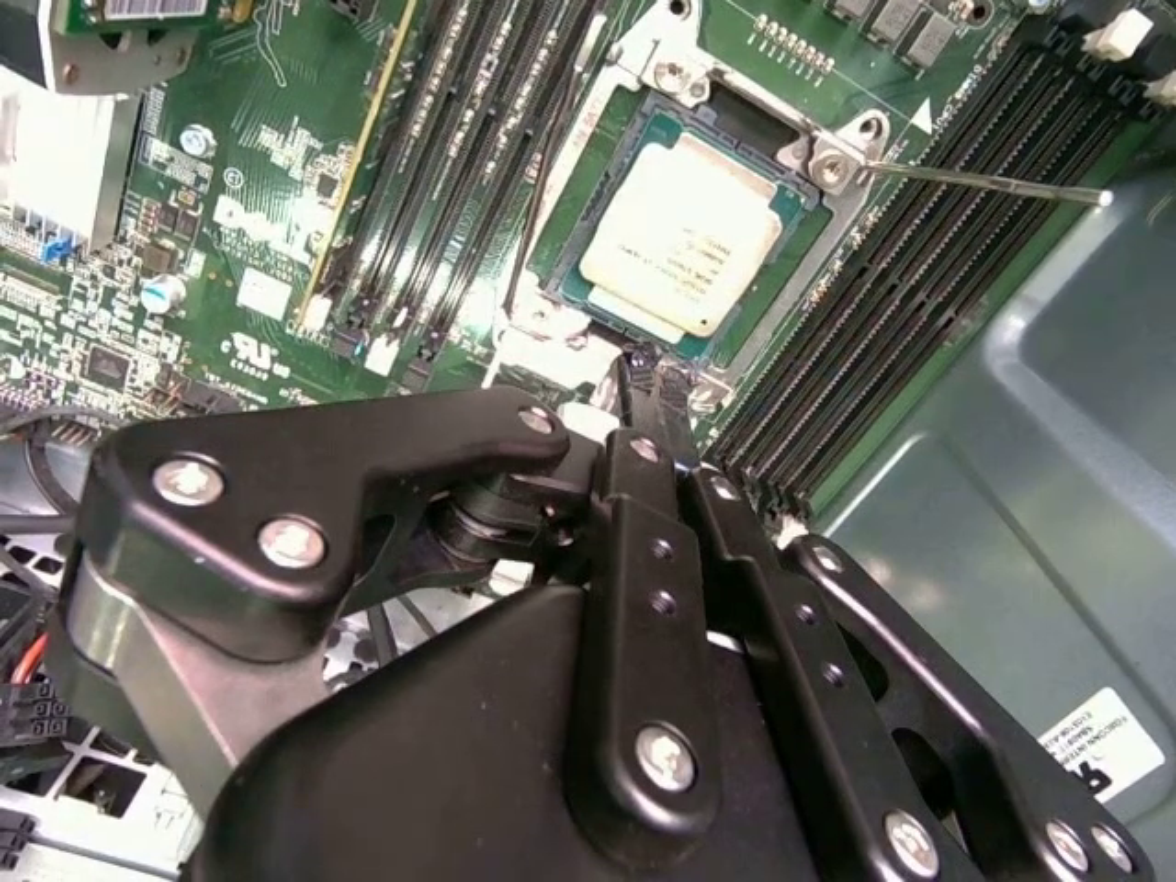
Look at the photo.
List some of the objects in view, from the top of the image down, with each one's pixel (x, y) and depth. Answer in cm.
black RAM slot: [533, 32]; 16.9 cm
black RAM slot: [1042, 113]; 17.6 cm
black RAM slot: [443, 124]; 17.8 cm
black RAM slot: [399, 151]; 18.1 cm
black RAM slot: [513, 171]; 18.6 cm
green motherboard: [327, 201]; 19.1 cm

